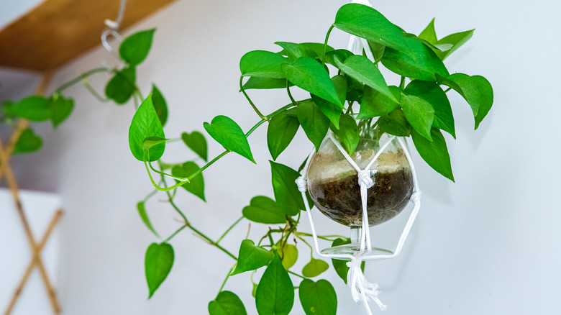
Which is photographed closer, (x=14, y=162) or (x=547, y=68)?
(x=547, y=68)

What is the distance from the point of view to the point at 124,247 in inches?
57.9

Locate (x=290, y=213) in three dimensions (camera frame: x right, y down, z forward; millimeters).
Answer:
(14, 80, 763)

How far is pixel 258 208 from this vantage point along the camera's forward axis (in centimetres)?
84

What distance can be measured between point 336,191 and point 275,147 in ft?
0.36

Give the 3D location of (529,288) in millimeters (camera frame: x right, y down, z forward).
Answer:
(353, 186, 763)

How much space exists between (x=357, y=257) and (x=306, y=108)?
189 mm

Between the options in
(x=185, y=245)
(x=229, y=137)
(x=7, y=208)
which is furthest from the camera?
(x=7, y=208)

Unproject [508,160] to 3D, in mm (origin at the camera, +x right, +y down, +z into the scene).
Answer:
(341, 4, 804)

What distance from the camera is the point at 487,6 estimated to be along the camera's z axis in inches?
34.0

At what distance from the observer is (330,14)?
109 cm

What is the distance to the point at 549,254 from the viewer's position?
748mm

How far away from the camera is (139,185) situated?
4.76 feet

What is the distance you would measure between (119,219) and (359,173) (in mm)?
1046

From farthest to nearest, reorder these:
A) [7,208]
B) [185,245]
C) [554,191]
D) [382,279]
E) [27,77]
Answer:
1. [27,77]
2. [7,208]
3. [185,245]
4. [382,279]
5. [554,191]

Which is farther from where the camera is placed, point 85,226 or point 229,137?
point 85,226

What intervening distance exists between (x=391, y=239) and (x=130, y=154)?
0.83 meters

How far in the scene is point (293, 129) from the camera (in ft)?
2.33

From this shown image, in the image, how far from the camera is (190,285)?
1.28m

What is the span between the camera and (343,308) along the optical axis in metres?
0.99

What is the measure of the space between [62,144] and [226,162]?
80cm

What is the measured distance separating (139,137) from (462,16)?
0.59 metres

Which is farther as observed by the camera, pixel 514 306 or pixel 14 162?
pixel 14 162
